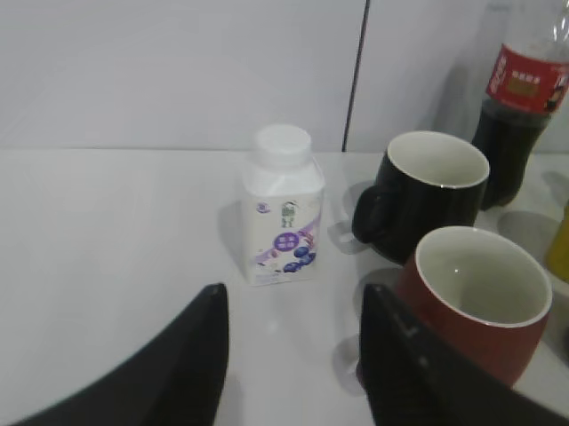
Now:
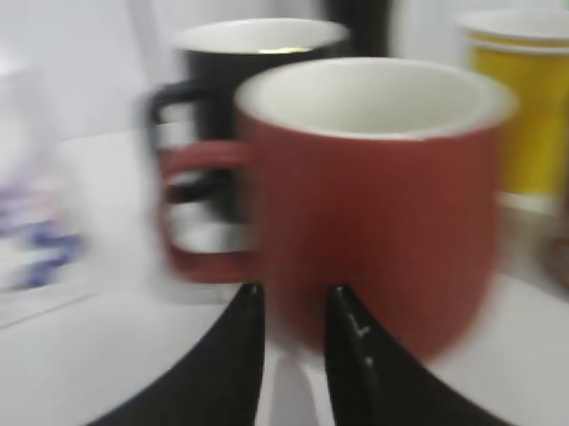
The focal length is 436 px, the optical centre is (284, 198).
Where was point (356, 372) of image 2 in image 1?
on the gripper
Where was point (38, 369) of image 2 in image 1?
[289, 311]
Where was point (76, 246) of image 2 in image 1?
[312, 258]
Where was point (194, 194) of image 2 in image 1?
[368, 239]
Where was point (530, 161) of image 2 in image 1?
out of view
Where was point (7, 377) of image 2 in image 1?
[276, 311]
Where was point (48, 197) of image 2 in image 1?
[310, 237]
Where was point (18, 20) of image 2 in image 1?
[274, 81]
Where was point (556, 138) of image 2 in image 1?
out of view
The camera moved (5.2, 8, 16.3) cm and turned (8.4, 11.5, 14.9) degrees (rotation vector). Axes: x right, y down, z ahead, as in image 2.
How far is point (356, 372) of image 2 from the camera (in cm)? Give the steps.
Match in image 1: it moves with the camera, so can't triangulate
Depth ≈ 7.8 cm
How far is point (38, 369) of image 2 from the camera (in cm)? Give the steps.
Match in image 1: (289, 311)
Lens distortion: small
With the camera's turn undone = (289, 311) rotated by (-8.4, -11.5, -14.9) degrees = (239, 390)
Disparity in x = 239 − 38 = 201 px
Pixels from centre = 239 − 284 = -45 px
Depth = (focal length × move right − pixels from centre × move ahead) ÷ disparity = (436 × 5.2 − (-45) × 16.3) ÷ 201 = (2267.2 − (-733.5)) ÷ 201 = 3000.7 ÷ 201 = 14.9 cm
